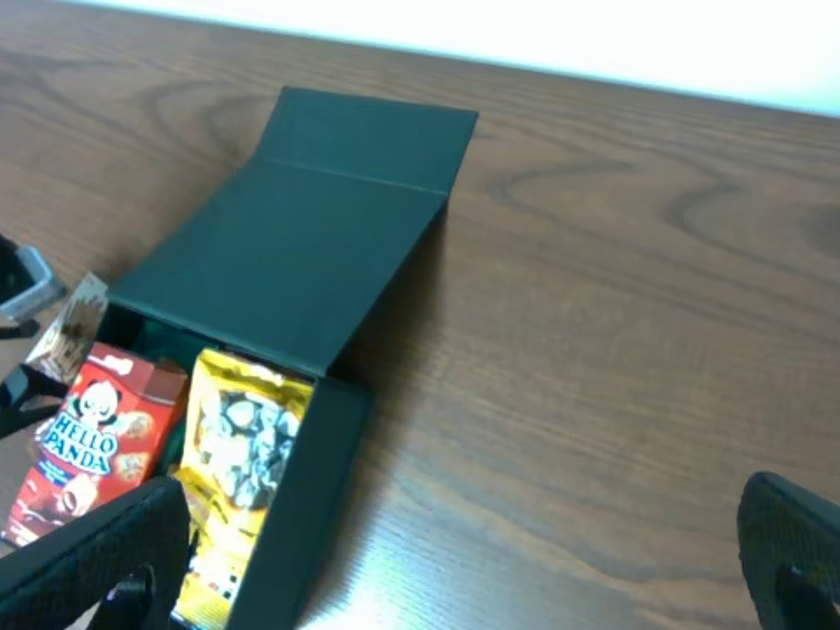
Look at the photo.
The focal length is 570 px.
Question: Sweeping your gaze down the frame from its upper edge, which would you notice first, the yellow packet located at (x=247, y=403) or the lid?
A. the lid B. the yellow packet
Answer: A. the lid

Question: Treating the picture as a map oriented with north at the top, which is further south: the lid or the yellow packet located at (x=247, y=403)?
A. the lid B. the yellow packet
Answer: B. the yellow packet

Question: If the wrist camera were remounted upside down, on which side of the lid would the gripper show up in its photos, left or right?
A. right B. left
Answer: B. left

